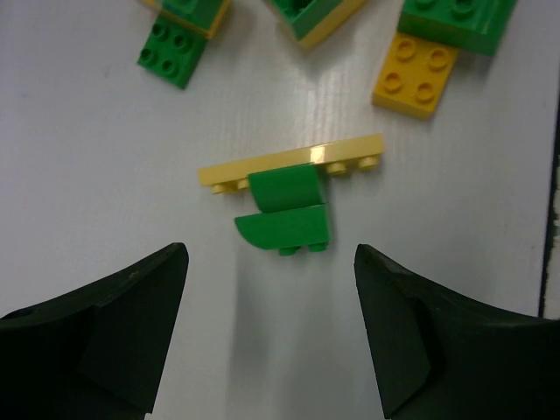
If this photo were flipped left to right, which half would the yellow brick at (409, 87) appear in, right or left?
left
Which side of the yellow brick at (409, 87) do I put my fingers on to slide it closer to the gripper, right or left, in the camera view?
right
